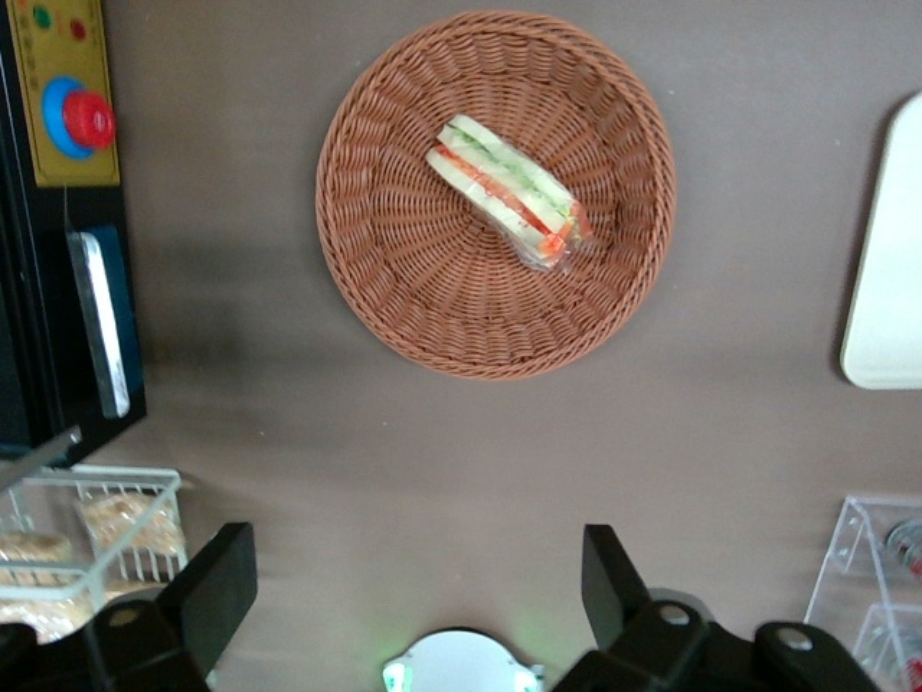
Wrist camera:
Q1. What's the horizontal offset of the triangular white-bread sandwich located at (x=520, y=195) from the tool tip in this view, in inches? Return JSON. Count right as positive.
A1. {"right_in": 2.1}

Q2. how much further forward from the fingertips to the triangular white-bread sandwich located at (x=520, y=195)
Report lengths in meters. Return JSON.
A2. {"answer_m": 0.263}

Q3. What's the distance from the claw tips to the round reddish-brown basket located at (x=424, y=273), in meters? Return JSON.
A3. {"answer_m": 0.379}

